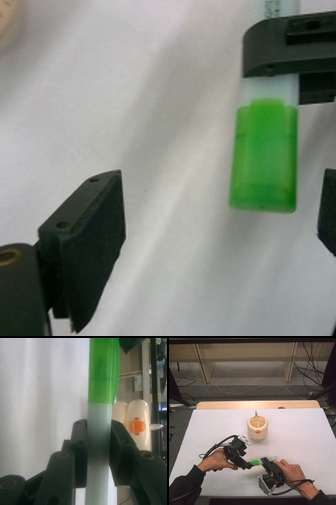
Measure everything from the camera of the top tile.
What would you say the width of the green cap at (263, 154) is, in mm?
23 millimeters
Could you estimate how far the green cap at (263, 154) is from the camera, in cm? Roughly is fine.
11 centimeters
